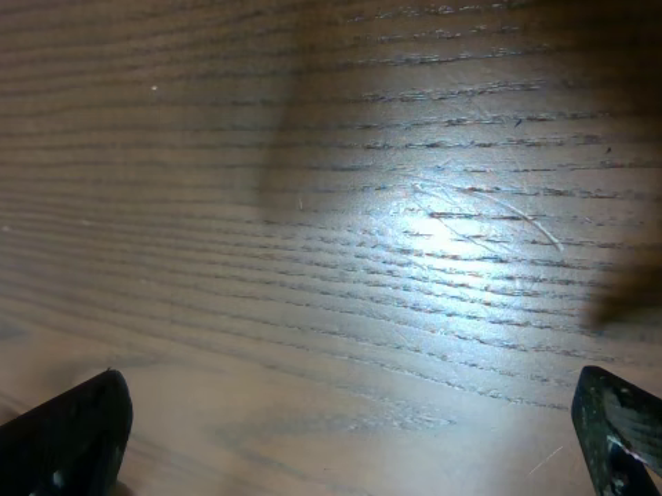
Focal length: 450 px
1. Where along the depth axis is the table at pixel <458, 234>, counting from the camera?
Around 3.9 inches
2. Depth of the point at <633, 218> from the viewer?
Around 3.3 inches
3. depth from camera for the point at <578, 98>
Around 3.0 inches
4. Please tell me whether the point at <461, 342> or the point at <68, 255> is farther from the camera.
The point at <68, 255>
